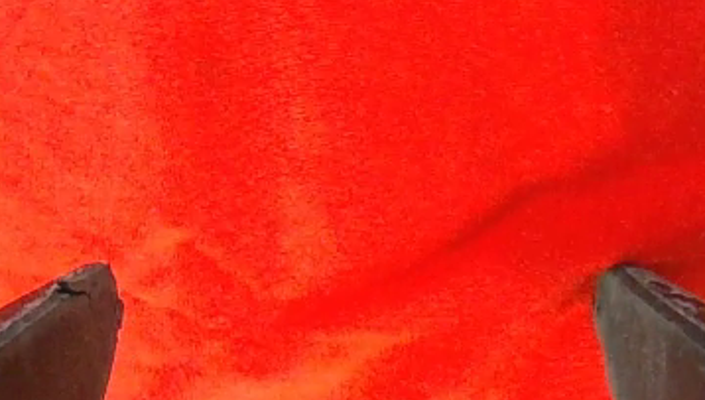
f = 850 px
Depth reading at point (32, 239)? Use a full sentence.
The image puts point (32, 239) at a depth of 22.1 centimeters.
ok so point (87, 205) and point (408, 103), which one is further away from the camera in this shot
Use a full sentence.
Of the two, point (87, 205) and point (408, 103), the farther is point (87, 205).
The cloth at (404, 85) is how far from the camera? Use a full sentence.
The scene depth at the cloth at (404, 85) is 17.0 centimeters.
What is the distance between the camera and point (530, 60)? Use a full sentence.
From where the picture was taken, point (530, 60) is about 16.0 centimeters away.
